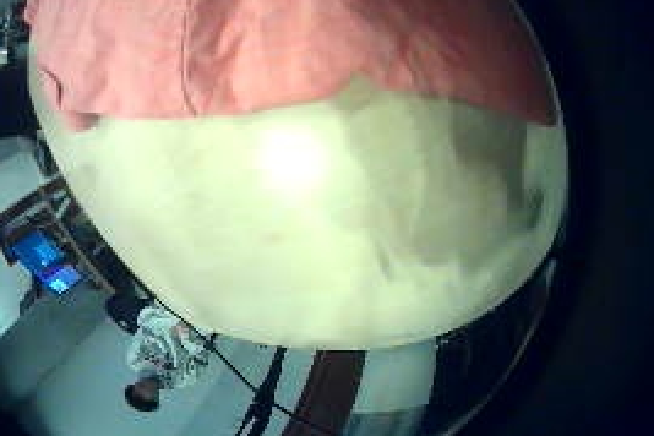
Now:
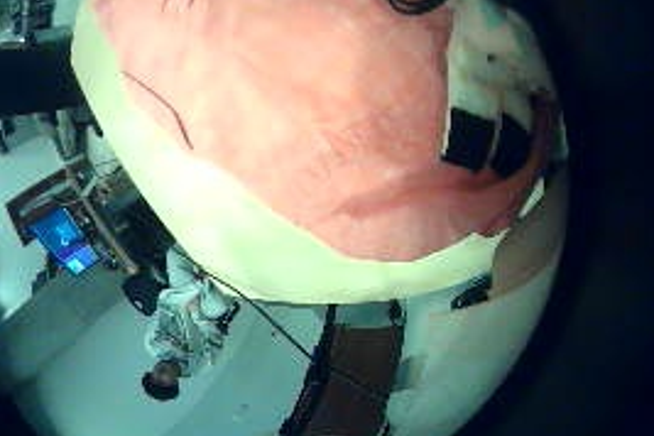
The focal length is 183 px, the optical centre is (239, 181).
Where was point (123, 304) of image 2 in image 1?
[106, 324]
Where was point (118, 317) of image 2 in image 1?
[103, 336]
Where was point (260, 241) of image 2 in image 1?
[191, 289]
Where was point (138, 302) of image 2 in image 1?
[122, 321]
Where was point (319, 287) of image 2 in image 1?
[261, 335]
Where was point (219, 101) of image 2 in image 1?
[113, 151]
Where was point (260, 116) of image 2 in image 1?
[145, 170]
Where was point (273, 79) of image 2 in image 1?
[144, 129]
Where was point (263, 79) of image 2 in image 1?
[137, 129]
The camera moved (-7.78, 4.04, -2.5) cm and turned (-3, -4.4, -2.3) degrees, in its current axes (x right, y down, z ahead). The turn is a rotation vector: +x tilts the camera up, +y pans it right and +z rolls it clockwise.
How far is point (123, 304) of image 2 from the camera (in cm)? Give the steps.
Same point in image 1: (106, 324)
Lens distortion: too large to triangulate
Estimated depth ≈ 168.3 cm
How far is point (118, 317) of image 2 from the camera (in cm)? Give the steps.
Same point in image 1: (103, 336)
Lens distortion: too large to triangulate
Estimated depth ≈ 154.8 cm
